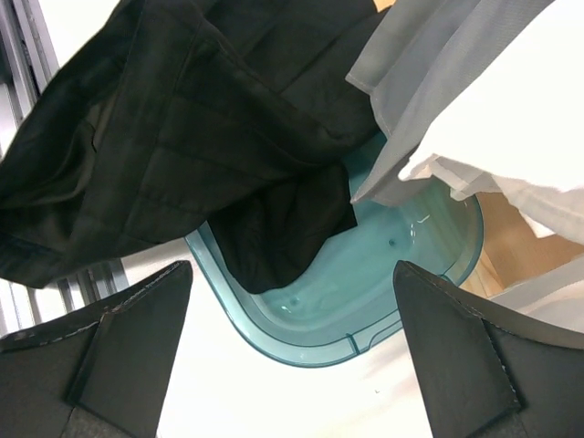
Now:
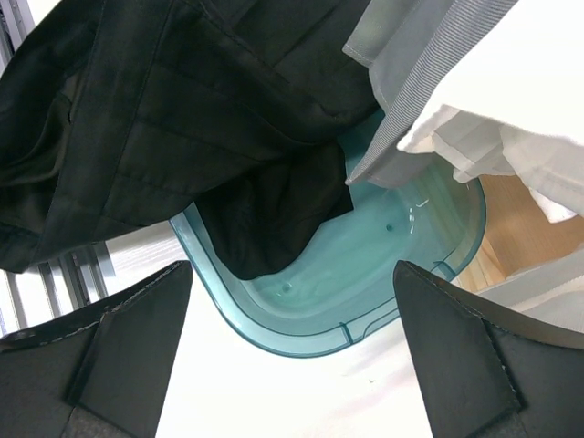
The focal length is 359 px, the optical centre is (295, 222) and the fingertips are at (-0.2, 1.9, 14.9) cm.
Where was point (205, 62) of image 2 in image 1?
[220, 93]
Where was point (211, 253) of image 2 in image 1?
[223, 268]
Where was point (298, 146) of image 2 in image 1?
[305, 167]
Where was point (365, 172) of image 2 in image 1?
[369, 192]
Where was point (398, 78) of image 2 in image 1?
[398, 104]
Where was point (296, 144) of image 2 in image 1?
[302, 165]
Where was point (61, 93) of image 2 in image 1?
[85, 120]
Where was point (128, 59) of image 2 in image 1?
[151, 92]
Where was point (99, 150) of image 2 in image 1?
[122, 173]
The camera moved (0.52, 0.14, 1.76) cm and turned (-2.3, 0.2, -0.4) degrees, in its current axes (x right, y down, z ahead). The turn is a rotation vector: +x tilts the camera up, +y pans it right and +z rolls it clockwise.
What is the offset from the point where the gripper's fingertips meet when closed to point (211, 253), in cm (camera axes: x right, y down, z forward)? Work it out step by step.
Match in image 1: (223, 268)
Lens distortion: small
Corrected for the turn = (223, 268) rotated by (2.3, -0.2, 0.4) degrees = (222, 253)
Parallax in x = 222 - 211 = 11 px
Pixels from centre = 222 - 295 = -73 px
Depth = (focal length * move right - pixels from centre * move ahead) / parallax = (359 * 0.52 - (-73) * 1.76) / 11 = (186.68 - (-128.48)) / 11 = 315.16 / 11 = 28.7 cm
Right of the camera = (x - centre x) * depth / focal length = (211 - 295) * 28.7 / 359 = -6.7 cm
Down from the camera = (y - centre y) * depth / focal length = (253 - 222) * 28.7 / 359 = 2.5 cm
Offset = (right, down, depth) - fingertips = (-6.7, 2.5, 28.7) - (-0.2, 1.9, 14.9) = (-6.5, 0.6, 13.8) cm
Between the fingers? no
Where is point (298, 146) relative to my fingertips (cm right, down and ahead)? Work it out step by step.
Match in image 1: (305, 167)
Lens distortion: small
Corrected for the turn = (305, 167) rotated by (2.3, -0.2, 0.4) degrees = (304, 152)
Parallax in x = 304 - 298 = 6 px, too small to triangulate
Depth by eye: about 31.4 cm
Right of the camera = (x - centre x) * depth / focal length = (298 - 295) * 31.4 / 359 = 0.3 cm
Down from the camera = (y - centre y) * depth / focal length = (146 - 222) * 31.4 / 359 = -6.6 cm
Offset = (right, down, depth) - fingertips = (0.3, -6.6, 31.4) - (-0.2, 1.9, 14.9) = (0.5, -8.5, 16.5) cm
Between the fingers? no
